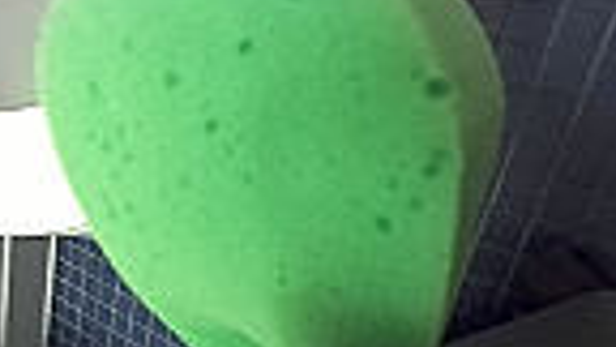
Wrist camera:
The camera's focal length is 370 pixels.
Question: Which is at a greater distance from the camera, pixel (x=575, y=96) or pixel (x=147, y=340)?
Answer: pixel (x=147, y=340)

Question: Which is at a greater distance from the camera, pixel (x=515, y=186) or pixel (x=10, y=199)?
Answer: pixel (x=515, y=186)

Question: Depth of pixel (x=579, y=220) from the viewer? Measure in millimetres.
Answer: 487

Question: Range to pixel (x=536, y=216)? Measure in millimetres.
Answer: 502

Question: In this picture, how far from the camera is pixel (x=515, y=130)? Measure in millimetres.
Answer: 502

